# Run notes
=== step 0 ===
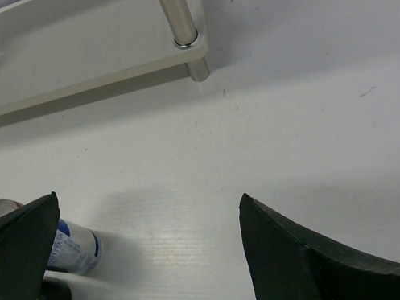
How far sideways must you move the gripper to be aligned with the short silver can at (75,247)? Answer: left: 7.8 cm
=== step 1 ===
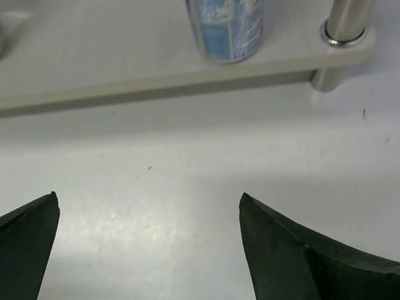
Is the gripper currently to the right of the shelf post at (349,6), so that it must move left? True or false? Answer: false
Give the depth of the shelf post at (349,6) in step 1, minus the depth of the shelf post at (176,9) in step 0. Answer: -10.8 cm
